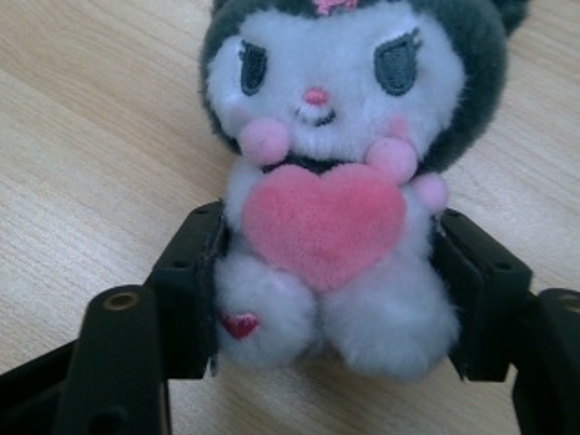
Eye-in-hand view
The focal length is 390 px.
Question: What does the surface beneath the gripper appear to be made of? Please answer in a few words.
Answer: Wood or wood-effect laminate

Question: Judging from the image, how far is the small plush toy at <339, 171> from the spot at pixel <528, 321>? Use millimeters. No need to be exact. Digits only.
Answer: 42

Question: Compute the depth of the small plush toy at <339, 171> in camera coordinates. Use millimeters. No need to be exact. Digits only.
Answer: 70

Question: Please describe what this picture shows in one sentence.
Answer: The picture shows a black and white plush character with a pink heart on its front, positioned between the black jaws of a gripper above a light wood-grain surface.

Question: Please verify whether the lens is less than 98 mm from the spot at pixel <495, 220>.
Answer: Nope.

Question: Am I right that the spot at pixel <397, 385> is closer to the camera than the spot at pixel <497, 276>, or not?
Answer: Nope.

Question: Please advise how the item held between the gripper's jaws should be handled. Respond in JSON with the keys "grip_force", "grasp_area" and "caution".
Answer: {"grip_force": "gentle", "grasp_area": "both sides of the body", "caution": "Avoid pulling on the small attached pom-poms or squeezing hard enough to deform the item."}

